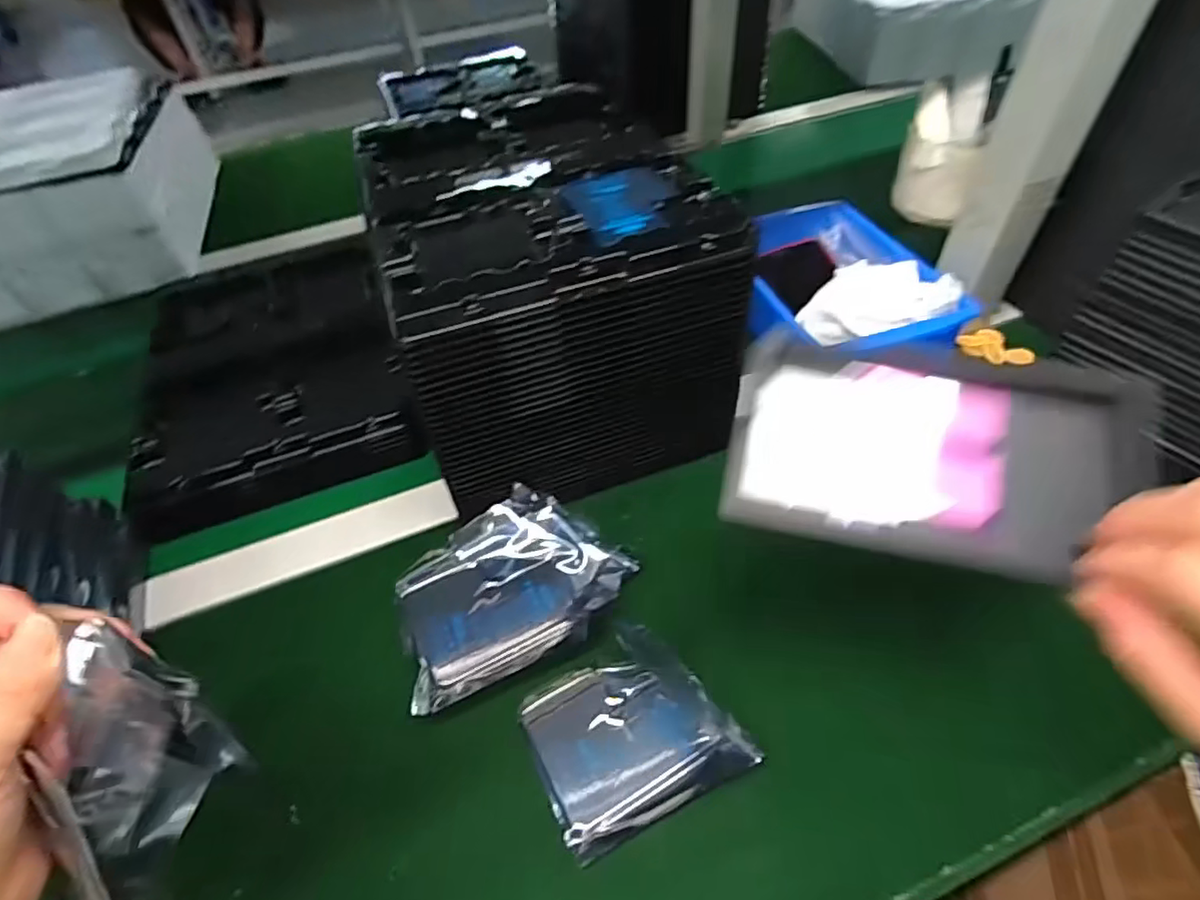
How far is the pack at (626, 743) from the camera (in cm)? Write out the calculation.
Edges: (560, 835), (744, 729)
Actual size ≈ 11.6 cm
Size in the image = √((744 - 560)² + (835 - 729)²) = 212 px
Focal length ≈ 610 px
Distance = focal length · actual size / size in the image = 610 · 11.6 / 212 = 33.4 cm
